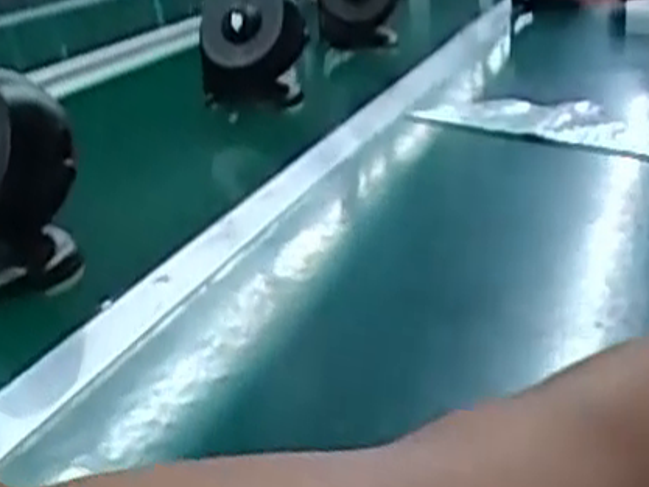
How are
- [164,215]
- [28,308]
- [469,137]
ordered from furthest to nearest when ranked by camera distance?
[164,215], [469,137], [28,308]

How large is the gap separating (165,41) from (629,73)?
0.549m

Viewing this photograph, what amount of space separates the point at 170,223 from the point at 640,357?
1081 millimetres

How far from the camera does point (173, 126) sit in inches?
51.08

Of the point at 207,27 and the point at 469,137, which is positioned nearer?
the point at 469,137

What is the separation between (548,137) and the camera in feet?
3.386

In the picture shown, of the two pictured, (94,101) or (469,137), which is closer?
(469,137)

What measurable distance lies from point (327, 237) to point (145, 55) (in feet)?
2.119

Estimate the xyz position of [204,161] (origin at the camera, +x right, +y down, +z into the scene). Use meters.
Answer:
(-0.133, -0.091, 1.246)

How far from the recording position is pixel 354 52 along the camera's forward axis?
5.292 ft

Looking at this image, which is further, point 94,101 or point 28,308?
point 94,101

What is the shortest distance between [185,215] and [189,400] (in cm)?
76.9

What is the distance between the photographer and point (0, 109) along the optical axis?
693 millimetres

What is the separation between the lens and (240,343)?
618mm

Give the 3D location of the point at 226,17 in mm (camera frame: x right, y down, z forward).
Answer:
(-100, -231, 1151)

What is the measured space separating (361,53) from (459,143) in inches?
22.62

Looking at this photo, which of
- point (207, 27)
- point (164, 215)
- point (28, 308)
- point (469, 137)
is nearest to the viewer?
point (28, 308)

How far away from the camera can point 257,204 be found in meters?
0.922

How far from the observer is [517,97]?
1.148 meters

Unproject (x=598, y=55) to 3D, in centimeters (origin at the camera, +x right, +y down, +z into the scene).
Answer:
(37.9, -26.1, 158.4)

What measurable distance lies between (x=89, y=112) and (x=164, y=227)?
18.2 cm

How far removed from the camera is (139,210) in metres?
1.341

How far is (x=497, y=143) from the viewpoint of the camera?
1.076 m
